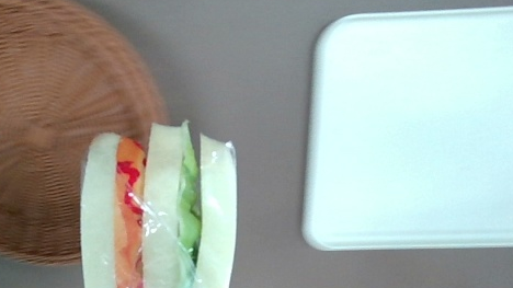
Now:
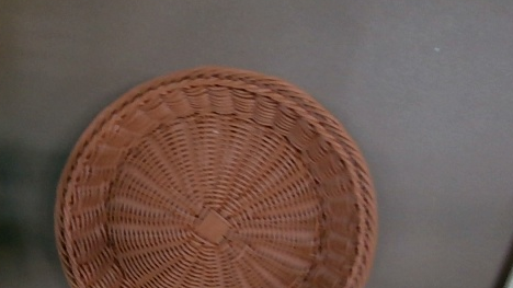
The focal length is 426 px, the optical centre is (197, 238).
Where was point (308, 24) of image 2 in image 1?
out of view
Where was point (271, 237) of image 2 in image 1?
[90, 134]
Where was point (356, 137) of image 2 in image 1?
[134, 24]
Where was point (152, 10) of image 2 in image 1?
out of view
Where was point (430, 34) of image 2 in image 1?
out of view
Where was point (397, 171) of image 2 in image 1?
[180, 47]
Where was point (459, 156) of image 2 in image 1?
[231, 19]
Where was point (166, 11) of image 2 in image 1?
out of view
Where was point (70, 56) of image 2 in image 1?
out of view
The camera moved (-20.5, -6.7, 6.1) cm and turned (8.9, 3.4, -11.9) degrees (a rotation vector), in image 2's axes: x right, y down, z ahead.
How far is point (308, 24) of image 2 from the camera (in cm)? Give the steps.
Same point in image 1: out of view, so can't triangulate
Depth by eye ≈ 37.8 cm
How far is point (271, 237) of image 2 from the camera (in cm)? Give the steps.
Same point in image 1: (90, 134)
Lens distortion: small
Without the rotation = (90, 134) rotated by (-8.9, -3.4, 11.9) degrees = (83, 179)
Disparity in x = 83 - 271 = -188 px
Pixels from centre = 83 - 197 = -114 px
Depth = (focal length * move right - pixels from centre * move ahead) / disparity = (426 * (-20.5) - (-114) * 6.1) / (-188) = (-8733 - (-695.4)) / (-188) = -8037.6 / (-188) = 42.8 cm
